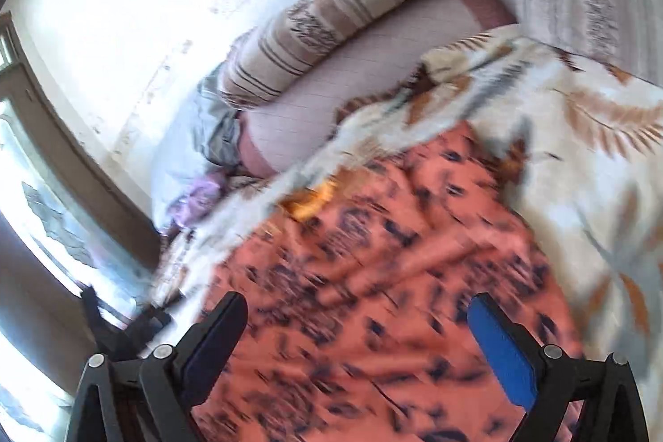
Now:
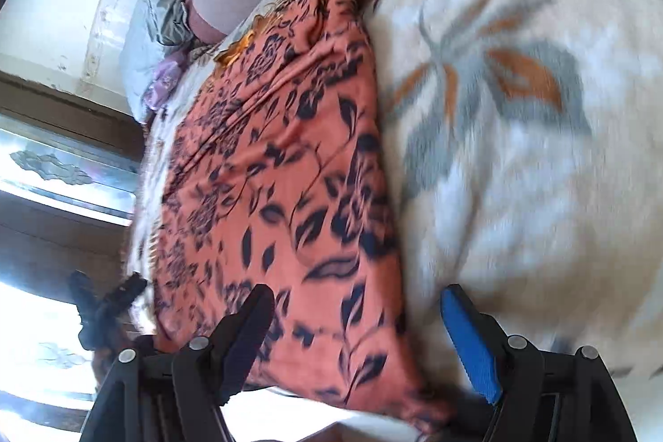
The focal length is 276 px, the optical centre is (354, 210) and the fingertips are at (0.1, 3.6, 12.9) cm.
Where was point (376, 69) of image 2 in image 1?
[554, 275]
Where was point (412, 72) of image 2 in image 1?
[597, 284]
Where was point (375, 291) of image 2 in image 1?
out of view
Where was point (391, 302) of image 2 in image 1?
out of view
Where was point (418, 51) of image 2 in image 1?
[592, 259]
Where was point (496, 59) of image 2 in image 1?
out of view
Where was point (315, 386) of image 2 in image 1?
out of view
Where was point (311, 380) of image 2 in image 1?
out of view
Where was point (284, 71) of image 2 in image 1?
[403, 253]
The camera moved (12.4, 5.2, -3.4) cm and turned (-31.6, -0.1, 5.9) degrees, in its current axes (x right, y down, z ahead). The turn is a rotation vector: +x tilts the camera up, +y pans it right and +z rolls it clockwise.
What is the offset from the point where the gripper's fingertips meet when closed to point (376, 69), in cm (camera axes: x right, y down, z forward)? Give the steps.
Match in image 1: (554, 275)
Lens distortion: too large to triangulate
Depth by eye ≈ 18.2 cm
Right of the camera ≈ 1.6 cm
Down from the camera ≈ -10.3 cm
From the fingertips = (right, down, depth) − fingertips = (1.6, -10.3, 18.2) − (0.1, 3.6, 12.9) = (1.5, -13.9, 5.3) cm
Between the fingers? no
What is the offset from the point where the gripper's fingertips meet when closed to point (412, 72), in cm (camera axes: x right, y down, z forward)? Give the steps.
Match in image 1: (597, 284)
Lens distortion: too large to triangulate
Depth by eye ≈ 16.3 cm
Right of the camera ≈ 3.8 cm
Down from the camera ≈ -9.1 cm
From the fingertips = (right, down, depth) − fingertips = (3.8, -9.1, 16.3) − (0.1, 3.6, 12.9) = (3.7, -12.7, 3.4) cm
Between the fingers? no
